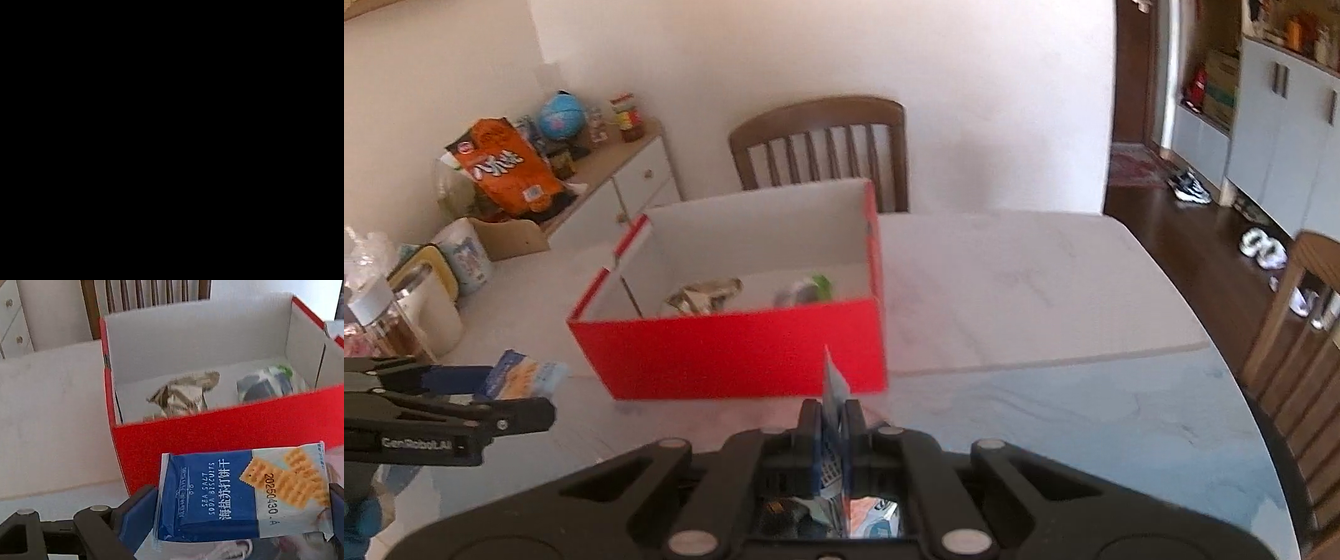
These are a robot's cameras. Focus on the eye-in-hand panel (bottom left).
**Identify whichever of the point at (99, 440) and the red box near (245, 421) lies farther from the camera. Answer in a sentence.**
Comparing the point at (99, 440) with the red box near (245, 421), the object at greater depth is the point at (99, 440).

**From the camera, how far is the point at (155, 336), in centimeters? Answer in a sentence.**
The range from the camera to the point at (155, 336) is 44.3 centimeters.

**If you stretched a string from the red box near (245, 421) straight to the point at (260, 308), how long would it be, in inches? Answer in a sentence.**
Between the red box near (245, 421) and the point at (260, 308), the distance is 9.1 inches.

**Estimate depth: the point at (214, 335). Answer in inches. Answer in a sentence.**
The depth of the point at (214, 335) is 18.2 inches.

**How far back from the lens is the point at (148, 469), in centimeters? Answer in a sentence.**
The point at (148, 469) is at a depth of 30.8 centimeters.

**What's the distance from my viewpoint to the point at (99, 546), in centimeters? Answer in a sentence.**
The point at (99, 546) is at a depth of 8.1 centimeters.

